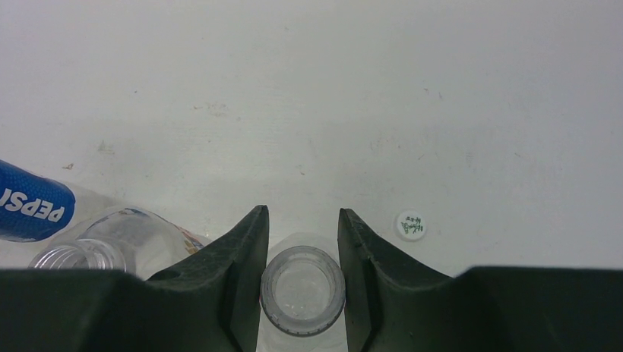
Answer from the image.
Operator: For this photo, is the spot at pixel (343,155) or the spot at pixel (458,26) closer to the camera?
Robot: The spot at pixel (343,155)
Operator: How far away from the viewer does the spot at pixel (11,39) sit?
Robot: 376 millimeters
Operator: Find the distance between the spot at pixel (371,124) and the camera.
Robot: 357 millimeters
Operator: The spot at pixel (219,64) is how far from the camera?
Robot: 375 millimeters
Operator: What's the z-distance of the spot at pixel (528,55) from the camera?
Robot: 393 millimeters
